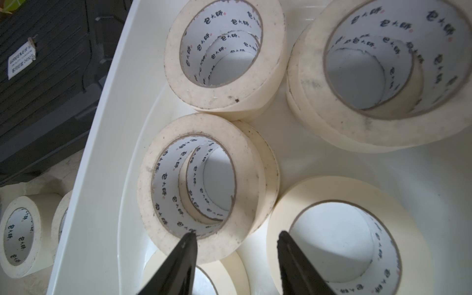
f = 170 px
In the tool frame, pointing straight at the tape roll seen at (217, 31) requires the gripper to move up.
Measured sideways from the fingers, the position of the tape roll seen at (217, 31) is 0.021 m to the left.
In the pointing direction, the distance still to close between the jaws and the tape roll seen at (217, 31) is 0.153 m.
